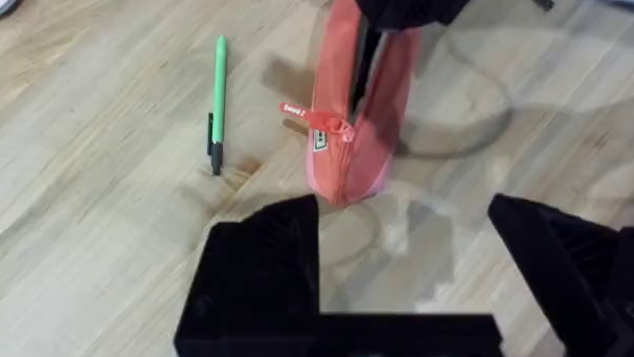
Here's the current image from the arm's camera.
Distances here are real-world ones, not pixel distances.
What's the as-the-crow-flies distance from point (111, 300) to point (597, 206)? 49.6 cm.
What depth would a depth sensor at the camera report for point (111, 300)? 36.5 cm.
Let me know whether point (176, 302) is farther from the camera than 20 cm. Yes.
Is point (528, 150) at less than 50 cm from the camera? Yes.
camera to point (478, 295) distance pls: 38.3 cm.
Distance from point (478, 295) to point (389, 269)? 9.2 cm.
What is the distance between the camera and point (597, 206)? 40.0 cm.
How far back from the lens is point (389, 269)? 38.2 cm.
